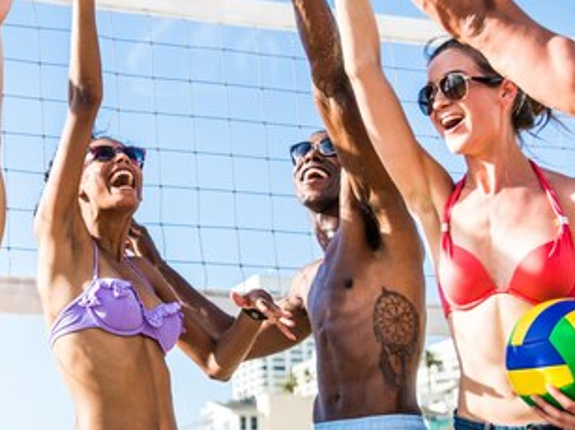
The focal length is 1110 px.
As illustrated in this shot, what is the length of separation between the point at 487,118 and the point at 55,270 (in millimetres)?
1669

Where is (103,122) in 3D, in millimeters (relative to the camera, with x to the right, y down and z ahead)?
(-824, -417, 4927)

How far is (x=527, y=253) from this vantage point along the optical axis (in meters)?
3.26

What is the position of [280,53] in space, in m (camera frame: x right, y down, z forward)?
(-0.05, -1.14, 7.80)

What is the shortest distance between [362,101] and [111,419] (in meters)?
1.42

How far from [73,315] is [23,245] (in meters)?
2.52

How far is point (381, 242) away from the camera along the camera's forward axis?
4.04 m

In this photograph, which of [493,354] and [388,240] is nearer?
[493,354]

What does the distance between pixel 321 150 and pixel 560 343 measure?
182 cm

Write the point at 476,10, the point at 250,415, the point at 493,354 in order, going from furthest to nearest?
the point at 250,415 > the point at 493,354 > the point at 476,10

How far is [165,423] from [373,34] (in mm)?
1592

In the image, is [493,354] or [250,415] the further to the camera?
[250,415]

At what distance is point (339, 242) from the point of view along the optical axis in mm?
4110

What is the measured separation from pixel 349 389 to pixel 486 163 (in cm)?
92

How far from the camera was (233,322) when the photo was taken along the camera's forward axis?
497cm

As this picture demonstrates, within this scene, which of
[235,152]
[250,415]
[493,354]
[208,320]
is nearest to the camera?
[493,354]

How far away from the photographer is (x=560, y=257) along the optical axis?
321cm

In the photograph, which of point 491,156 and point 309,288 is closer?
point 491,156

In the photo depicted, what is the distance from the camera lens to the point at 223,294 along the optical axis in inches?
261

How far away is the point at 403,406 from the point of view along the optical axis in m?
3.82

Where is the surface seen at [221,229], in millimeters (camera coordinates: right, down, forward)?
(-419, 90, 7083)

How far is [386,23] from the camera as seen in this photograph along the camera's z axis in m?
7.45

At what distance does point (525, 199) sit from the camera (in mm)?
3424
